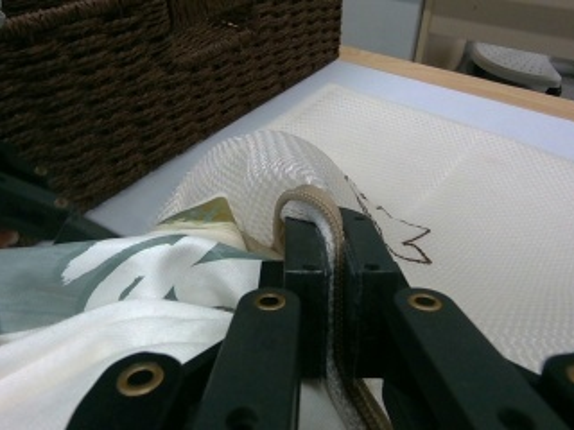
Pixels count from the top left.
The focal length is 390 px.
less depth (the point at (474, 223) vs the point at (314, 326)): The point at (314, 326)
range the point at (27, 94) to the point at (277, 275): 19.8 centimeters
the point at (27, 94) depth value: 21.0 centimeters
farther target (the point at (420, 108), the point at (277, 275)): The point at (420, 108)
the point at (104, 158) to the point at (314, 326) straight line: 22.7 centimeters
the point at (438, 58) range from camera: 146.9 centimeters
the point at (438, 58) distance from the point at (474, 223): 144.3 centimeters
